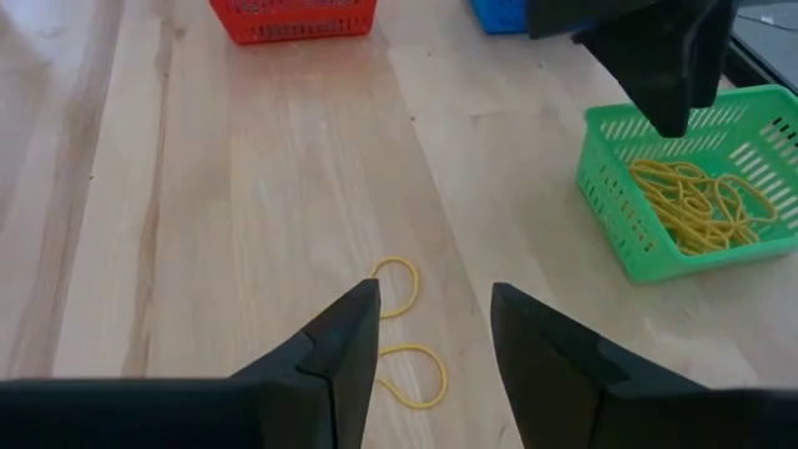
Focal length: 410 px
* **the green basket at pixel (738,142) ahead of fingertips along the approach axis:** 20.4 cm
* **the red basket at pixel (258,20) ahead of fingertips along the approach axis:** 28.3 cm
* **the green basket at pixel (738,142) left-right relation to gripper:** right
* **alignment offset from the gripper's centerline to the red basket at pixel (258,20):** left: 13.1 cm, then up: 10.0 cm
